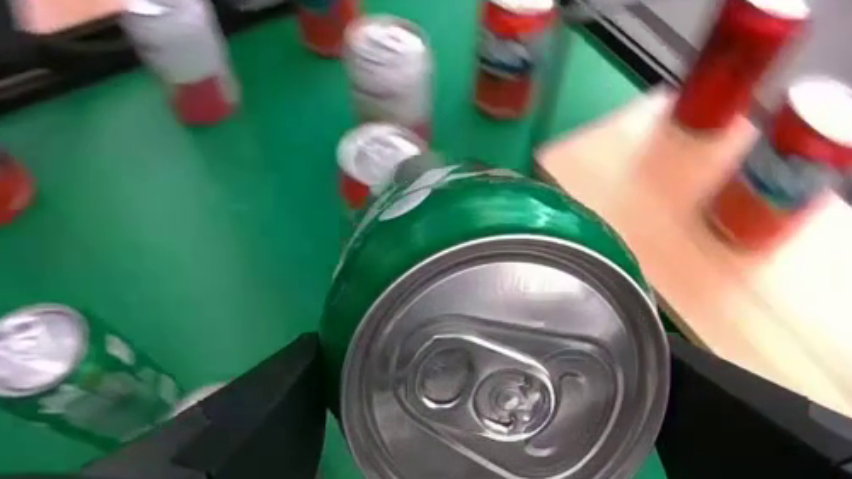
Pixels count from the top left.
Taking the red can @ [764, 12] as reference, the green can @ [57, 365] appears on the left side in the photo.
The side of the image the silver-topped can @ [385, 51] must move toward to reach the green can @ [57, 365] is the left.
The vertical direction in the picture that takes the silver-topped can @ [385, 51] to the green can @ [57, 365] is down.
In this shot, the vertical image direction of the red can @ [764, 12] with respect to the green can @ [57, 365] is up.
